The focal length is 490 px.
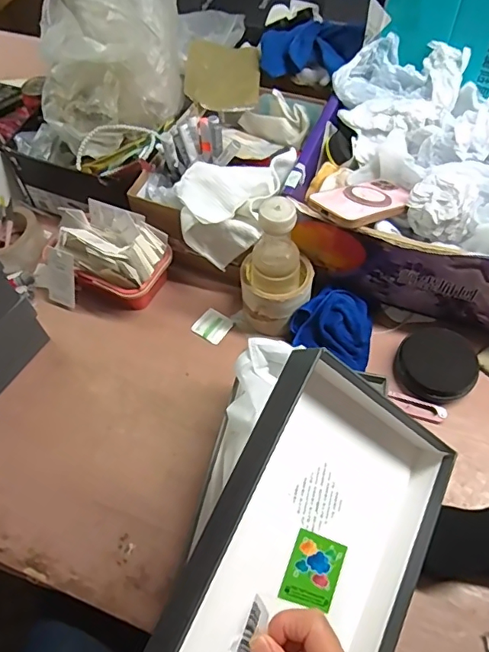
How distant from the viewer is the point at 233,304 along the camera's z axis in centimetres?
67.5

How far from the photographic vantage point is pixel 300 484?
14.45 inches

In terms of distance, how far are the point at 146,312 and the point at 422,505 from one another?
42.8cm

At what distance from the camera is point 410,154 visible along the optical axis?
62.9cm

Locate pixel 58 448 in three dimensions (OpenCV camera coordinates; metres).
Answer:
(-0.216, 0.142, 0.579)

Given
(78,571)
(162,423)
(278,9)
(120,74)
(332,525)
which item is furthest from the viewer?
(278,9)

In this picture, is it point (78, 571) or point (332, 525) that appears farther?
point (78, 571)

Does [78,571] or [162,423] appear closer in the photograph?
[78,571]

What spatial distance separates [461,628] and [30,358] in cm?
56.3

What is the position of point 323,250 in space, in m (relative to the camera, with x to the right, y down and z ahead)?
(0.103, -0.097, 0.634)

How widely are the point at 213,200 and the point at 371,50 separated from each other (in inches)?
12.58

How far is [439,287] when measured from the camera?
58.9cm

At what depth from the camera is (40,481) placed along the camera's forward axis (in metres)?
0.554

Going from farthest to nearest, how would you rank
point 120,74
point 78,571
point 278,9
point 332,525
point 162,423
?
point 278,9
point 120,74
point 162,423
point 78,571
point 332,525

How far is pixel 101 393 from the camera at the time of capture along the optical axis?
0.619 m

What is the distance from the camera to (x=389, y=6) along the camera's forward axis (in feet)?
2.094

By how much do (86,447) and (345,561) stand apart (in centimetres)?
32.7

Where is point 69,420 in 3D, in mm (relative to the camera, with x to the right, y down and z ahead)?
(-212, 115, 601)

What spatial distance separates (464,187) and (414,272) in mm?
107

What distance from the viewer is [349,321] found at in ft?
1.944

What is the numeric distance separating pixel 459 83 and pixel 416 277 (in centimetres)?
27.0

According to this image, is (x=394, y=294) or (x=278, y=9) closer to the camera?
(x=394, y=294)

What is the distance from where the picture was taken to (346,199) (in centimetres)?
58.1
